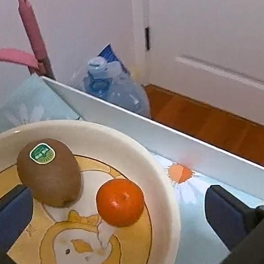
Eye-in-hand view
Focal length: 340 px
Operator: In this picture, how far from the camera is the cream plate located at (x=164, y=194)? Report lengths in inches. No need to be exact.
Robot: 10
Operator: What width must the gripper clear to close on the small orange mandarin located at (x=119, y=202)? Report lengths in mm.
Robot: 37
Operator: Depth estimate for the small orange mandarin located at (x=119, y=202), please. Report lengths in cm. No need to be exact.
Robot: 24
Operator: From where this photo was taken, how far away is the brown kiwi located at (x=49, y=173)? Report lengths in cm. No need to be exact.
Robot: 26
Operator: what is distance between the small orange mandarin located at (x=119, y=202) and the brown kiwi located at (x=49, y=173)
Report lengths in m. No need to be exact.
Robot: 0.06
